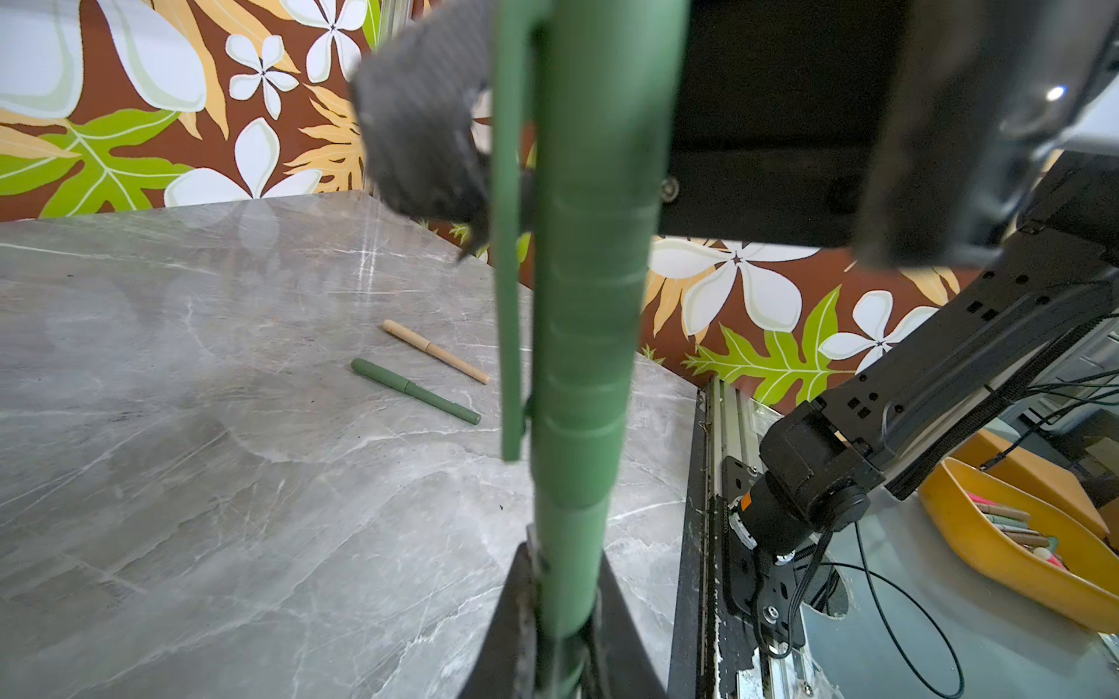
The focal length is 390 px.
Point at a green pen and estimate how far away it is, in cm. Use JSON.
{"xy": [375, 372], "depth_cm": 39.2}
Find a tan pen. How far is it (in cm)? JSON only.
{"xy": [394, 328], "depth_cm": 45.7}
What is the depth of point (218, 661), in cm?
20.7
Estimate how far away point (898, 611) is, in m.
0.417
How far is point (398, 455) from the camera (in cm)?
34.1
